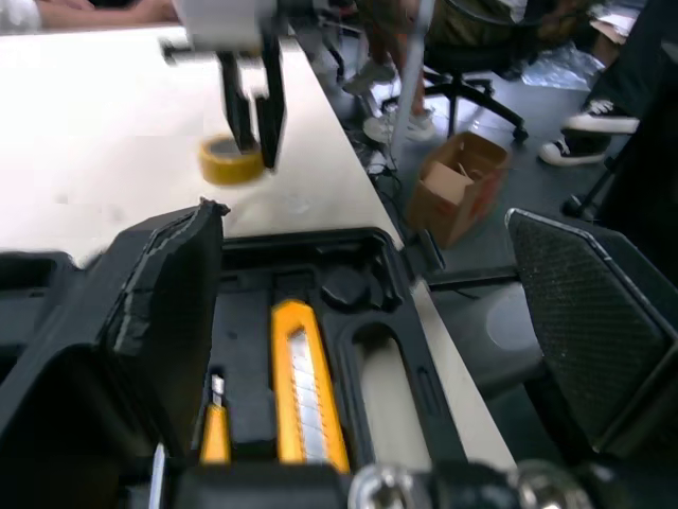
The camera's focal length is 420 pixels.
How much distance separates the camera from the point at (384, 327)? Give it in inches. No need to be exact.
9 in
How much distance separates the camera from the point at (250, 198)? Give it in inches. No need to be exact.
14 in
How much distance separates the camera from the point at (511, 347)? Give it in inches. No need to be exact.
16 in
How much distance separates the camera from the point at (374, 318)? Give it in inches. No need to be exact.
9 in
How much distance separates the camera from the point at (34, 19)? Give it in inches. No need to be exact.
29 in
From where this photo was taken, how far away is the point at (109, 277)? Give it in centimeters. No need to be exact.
6 cm
